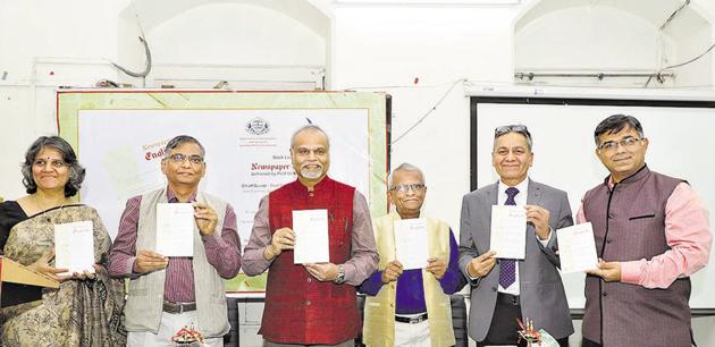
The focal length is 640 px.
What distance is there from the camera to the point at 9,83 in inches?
200

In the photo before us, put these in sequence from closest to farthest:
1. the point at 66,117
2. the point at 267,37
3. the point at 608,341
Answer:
the point at 608,341 → the point at 66,117 → the point at 267,37

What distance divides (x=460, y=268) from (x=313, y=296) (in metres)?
0.79

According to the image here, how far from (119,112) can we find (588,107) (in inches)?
143

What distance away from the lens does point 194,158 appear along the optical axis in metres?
3.12

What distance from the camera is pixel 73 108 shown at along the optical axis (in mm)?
4641

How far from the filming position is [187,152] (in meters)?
3.11

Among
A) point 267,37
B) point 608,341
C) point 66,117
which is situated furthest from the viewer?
point 267,37

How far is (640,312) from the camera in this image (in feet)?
9.45

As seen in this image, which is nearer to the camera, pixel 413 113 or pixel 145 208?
pixel 145 208

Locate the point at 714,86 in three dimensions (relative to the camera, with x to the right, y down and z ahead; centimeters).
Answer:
(300, -73, 540)

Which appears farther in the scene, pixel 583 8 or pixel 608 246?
pixel 583 8

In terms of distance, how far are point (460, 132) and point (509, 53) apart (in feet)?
2.53

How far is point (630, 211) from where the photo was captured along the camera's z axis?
9.59 ft

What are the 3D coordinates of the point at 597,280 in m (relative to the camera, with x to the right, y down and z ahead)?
(1.13, 0.50, 3.02)

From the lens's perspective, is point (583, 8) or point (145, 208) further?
point (583, 8)

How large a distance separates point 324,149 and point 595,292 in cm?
145

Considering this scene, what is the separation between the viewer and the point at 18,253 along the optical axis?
3.07m

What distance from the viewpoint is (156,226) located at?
3143 mm

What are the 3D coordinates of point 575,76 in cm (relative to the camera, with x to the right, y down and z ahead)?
(200, -89, 588)

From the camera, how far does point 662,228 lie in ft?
9.45

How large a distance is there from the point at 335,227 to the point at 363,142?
5.53 ft

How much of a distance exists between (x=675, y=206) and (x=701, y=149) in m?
2.80
